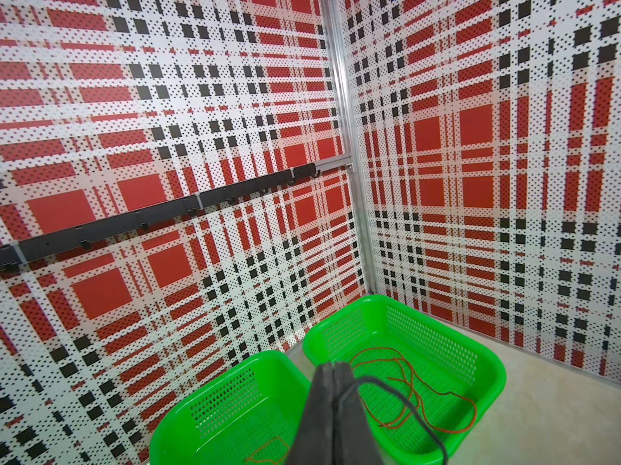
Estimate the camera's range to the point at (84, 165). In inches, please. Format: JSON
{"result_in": 18.6}
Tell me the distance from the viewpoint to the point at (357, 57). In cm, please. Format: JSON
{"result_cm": 72.5}
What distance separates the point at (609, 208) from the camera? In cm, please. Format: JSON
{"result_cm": 42.6}
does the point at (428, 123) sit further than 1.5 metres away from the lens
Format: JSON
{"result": false}
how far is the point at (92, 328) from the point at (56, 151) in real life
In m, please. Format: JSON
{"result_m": 0.295}
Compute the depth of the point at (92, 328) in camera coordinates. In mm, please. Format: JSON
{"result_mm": 518}
